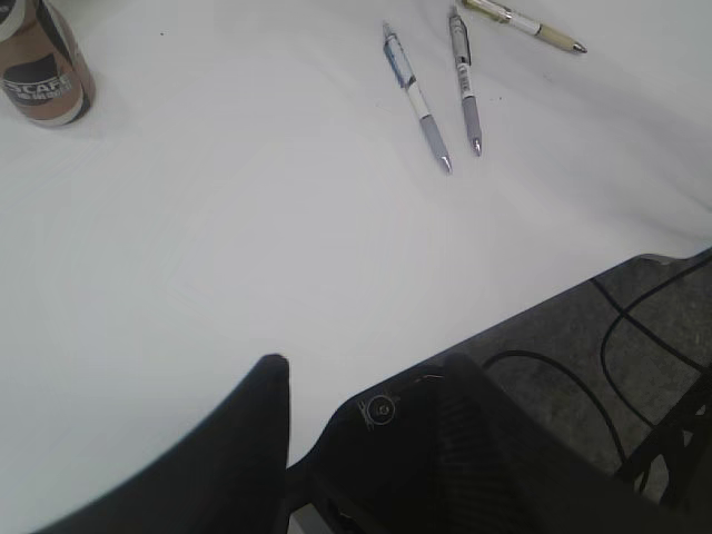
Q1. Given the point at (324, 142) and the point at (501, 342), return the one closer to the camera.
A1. The point at (324, 142).

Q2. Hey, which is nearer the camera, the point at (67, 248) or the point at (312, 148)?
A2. The point at (67, 248).

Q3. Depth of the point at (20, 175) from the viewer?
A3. Approx. 40.2 cm.

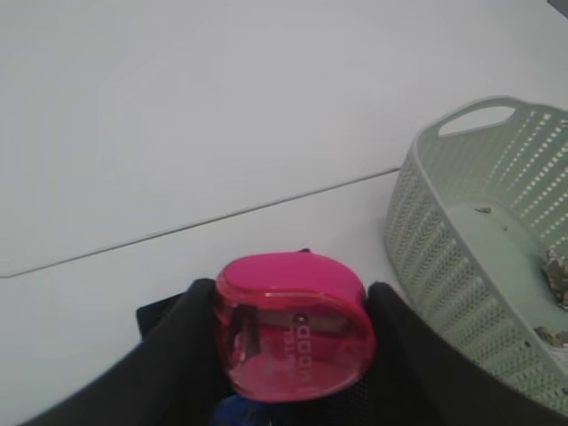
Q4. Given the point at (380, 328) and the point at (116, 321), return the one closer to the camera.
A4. The point at (380, 328).

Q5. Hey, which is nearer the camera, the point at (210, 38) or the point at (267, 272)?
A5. The point at (267, 272).

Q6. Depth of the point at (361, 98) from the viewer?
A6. Approx. 40.3 cm.

